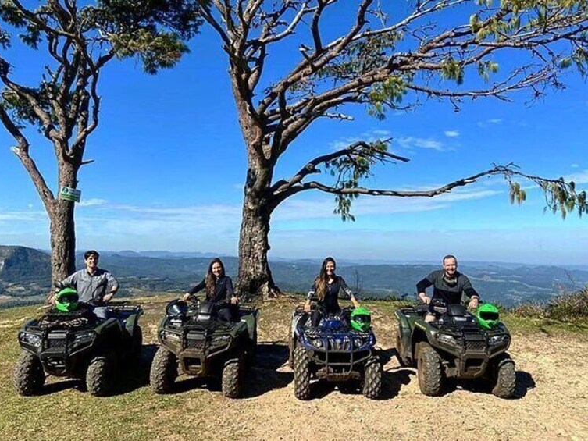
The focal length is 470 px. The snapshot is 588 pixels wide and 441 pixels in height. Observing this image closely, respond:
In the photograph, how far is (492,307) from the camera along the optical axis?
578 cm

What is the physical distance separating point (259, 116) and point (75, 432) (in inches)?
296

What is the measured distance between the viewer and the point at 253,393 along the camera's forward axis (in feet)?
19.8

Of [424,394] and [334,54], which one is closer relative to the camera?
[424,394]

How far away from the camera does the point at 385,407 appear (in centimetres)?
549

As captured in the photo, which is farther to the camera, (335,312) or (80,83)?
(80,83)

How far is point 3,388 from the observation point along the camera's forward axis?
20.8 feet

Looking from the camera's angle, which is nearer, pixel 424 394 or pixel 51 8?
pixel 424 394

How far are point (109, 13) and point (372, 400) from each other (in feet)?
36.3

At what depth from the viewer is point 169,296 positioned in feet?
48.8

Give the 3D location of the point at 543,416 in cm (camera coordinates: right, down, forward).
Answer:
(281, 222, 537)

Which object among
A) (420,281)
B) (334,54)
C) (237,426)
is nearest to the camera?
(237,426)

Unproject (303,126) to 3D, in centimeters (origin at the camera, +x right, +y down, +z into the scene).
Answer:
(23, -234, 1163)

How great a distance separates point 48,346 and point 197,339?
1741 mm

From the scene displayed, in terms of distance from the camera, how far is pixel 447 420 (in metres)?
5.16

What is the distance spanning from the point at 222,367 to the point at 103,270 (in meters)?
2.59

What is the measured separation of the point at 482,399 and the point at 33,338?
5429mm

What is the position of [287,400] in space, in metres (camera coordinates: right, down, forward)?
(-0.08, 2.20, 5.73)

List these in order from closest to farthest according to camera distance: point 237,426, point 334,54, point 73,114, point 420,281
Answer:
point 237,426
point 420,281
point 334,54
point 73,114

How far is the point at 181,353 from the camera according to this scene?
18.4ft

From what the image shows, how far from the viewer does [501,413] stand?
537cm

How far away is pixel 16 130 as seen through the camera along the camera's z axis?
1151 cm

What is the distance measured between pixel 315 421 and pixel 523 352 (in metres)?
4.66
